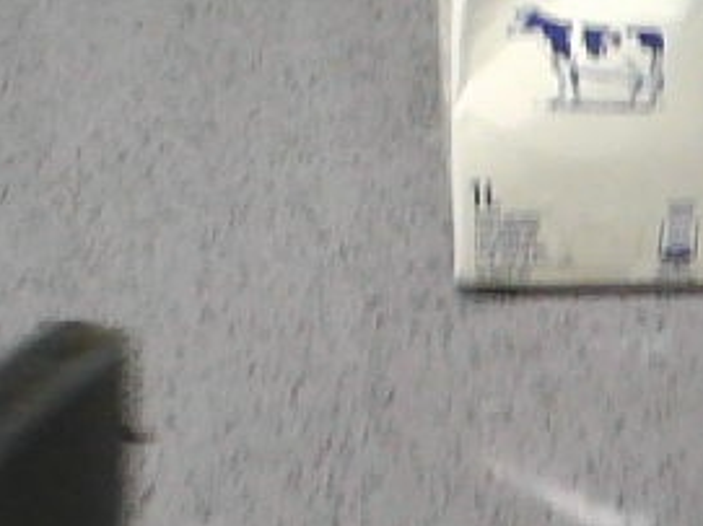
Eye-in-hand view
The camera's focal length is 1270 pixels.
What's the camera depth reading for point 268,203, in metres? -> Approximately 0.399 m.
What's the camera depth reading for point 354,161, in metres? -> Approximately 0.411 m.
What's the camera depth reading for point 535,340, in metres? -> Approximately 0.338 m.
What's the camera depth reading for point 504,50, in metres? -> Approximately 0.303 m.
What's the camera depth reading for point 73,465, in metres? -> Approximately 0.096 m.
